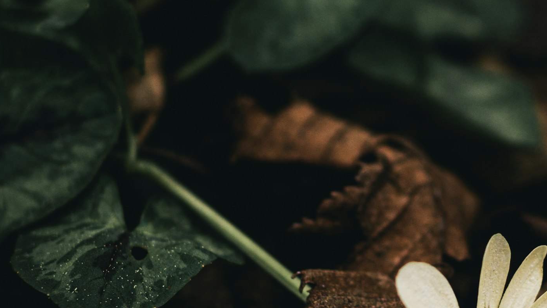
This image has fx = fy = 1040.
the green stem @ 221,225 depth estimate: 13 cm
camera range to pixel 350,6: 15 cm
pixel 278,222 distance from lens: 14 cm
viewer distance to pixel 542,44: 19 cm
